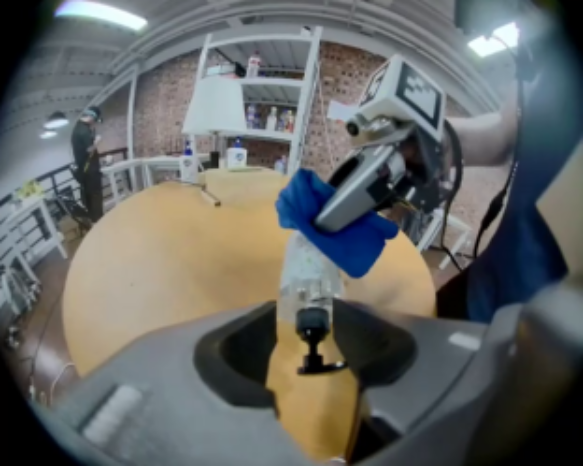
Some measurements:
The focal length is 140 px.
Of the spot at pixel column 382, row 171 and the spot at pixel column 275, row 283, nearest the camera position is the spot at pixel column 382, row 171.
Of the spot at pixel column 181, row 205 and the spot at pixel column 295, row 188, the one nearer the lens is the spot at pixel column 295, row 188.
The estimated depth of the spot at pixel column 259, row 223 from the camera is 314 millimetres.
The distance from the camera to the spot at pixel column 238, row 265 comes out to 204 millimetres.
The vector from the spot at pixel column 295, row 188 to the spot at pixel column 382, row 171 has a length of 78 millimetres.
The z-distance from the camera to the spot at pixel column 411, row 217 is 1412 millimetres.
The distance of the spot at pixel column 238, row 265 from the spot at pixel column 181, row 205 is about 281 millimetres.
